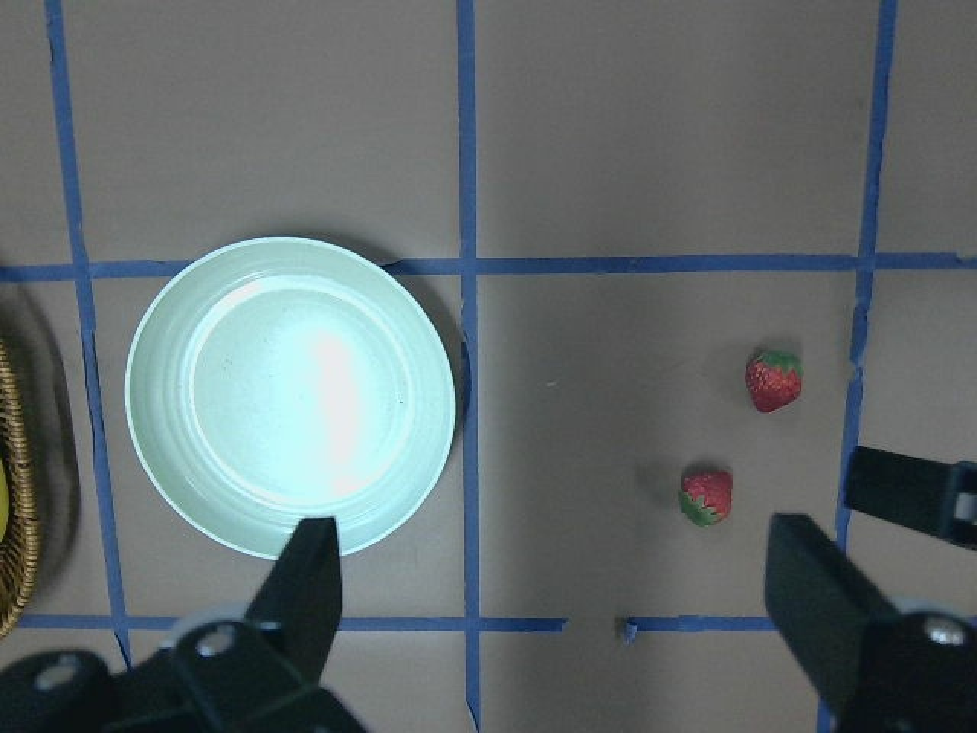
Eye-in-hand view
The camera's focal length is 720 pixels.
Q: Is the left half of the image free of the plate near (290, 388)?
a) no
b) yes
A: a) no
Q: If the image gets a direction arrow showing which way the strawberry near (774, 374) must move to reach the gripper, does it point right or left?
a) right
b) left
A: b) left
